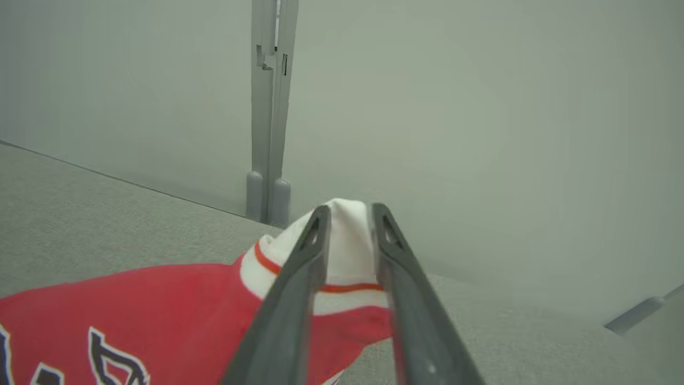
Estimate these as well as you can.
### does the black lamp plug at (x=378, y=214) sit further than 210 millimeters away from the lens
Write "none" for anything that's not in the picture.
none

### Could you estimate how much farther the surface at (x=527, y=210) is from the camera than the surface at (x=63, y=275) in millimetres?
Estimated 312 millimeters.

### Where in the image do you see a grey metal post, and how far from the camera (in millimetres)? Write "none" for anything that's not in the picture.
(x=270, y=107), 519 millimeters

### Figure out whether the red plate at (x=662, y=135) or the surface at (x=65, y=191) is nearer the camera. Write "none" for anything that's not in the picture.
none

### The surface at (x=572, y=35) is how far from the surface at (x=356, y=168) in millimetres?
Roughly 398 millimeters.

